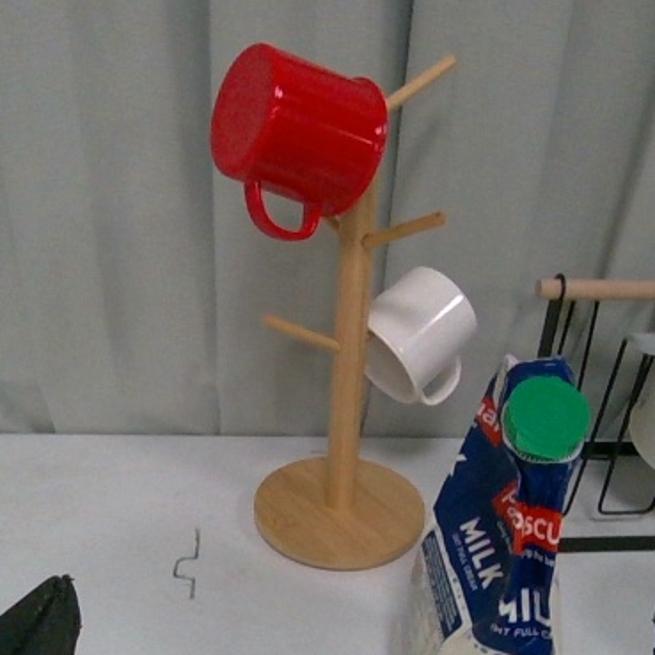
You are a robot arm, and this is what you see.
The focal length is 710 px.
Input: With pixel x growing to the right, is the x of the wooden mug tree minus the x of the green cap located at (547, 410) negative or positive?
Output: Negative
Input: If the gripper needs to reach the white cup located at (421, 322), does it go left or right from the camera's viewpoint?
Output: Right
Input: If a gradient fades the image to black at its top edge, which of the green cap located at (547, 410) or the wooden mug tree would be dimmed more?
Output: The green cap
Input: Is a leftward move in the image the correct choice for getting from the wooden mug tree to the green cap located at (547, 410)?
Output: No
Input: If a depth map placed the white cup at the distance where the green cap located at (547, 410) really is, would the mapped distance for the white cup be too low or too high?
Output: Too low
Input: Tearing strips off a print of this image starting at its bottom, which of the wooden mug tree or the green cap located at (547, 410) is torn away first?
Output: The wooden mug tree
